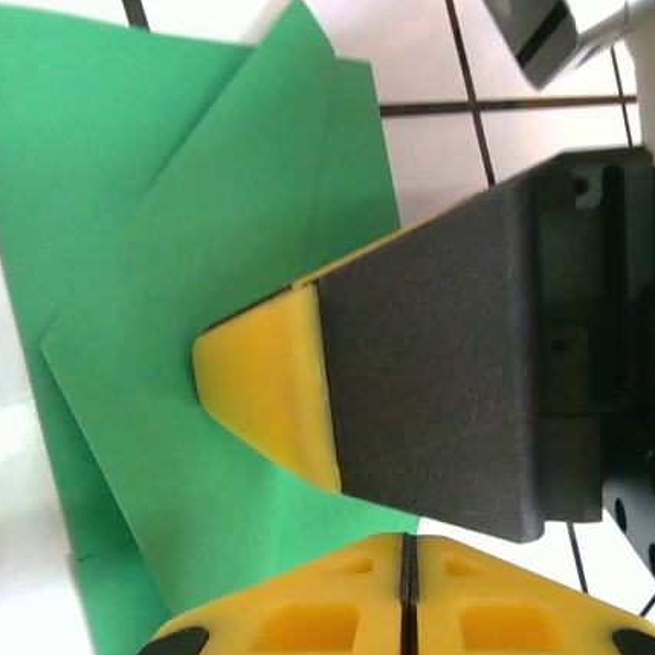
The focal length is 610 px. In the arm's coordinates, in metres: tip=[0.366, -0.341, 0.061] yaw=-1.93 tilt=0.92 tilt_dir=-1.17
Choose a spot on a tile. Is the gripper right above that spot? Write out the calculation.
Tile: at (385, 19)
Where the gripper would land: (251, 521)
Gap right in the picture ≈ 0.034 m
Gap up in the picture ≈ 0.130 m
Picture right, in the arm's axes = (cos(yaw), sin(yaw)) = (cos(-1.93), sin(-1.93)) = (-0.352, -0.936)
Picture up, in the arm's axes = (-sin(yaw), cos(yaw)) = (0.936, -0.352)
Move = gap right × picture right + gap up × picture up = 0.034 × (-0.352, -0.936) + 0.130 × (0.936, -0.352) = (0.110, -0.078) m
New position = tip + move = (0.366, -0.341) + (0.110, -0.078) = (0.476, -0.419) m
Length of the move = √(0.110² + (-0.078)²) = 0.135 m
Lined up (within 0.02 m)? 0.135 ≥ 0.02, so no
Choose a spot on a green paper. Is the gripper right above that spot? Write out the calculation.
Green paper: at (80, 106)
Where the gripper would land: (251, 521)
Gap right in the picture ≈ -0.038 m
Gap up in the picture ≈ 0.080 m
Picture right, in the arm's axes = (cos(yaw), sin(yaw)) = (cos(-1.93), sin(-1.93)) = (-0.352, -0.936)
Picture up, in the arm's axes = (-sin(yaw), cos(yaw)) = (0.936, -0.352)
Move = gap right × picture right + gap up × picture up = -0.038 × (-0.352, -0.936) + 0.080 × (0.936, -0.352) = (0.088, 0.007) m
New position = tip + move = (0.366, -0.341) + (0.088, 0.007) = (0.454, -0.334) m
Length of the move = √(0.088² + 0.007²) = 0.088 m
Lined up (within 0.02 m)? 0.088 ≥ 0.02, so no
